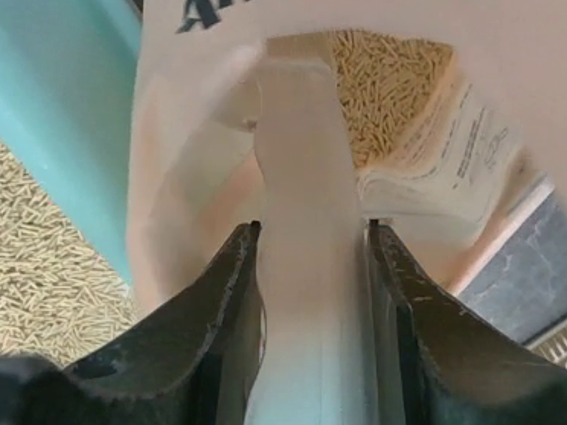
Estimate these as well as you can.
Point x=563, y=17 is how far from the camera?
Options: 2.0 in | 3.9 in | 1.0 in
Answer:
3.9 in
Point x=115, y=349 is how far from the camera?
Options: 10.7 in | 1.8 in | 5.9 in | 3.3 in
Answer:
3.3 in
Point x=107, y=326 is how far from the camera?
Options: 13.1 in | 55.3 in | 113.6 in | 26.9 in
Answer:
13.1 in
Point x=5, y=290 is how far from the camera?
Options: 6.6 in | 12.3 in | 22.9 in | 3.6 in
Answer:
12.3 in
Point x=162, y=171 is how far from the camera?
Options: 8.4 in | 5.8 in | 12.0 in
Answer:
5.8 in
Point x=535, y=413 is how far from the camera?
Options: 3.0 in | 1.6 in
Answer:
1.6 in
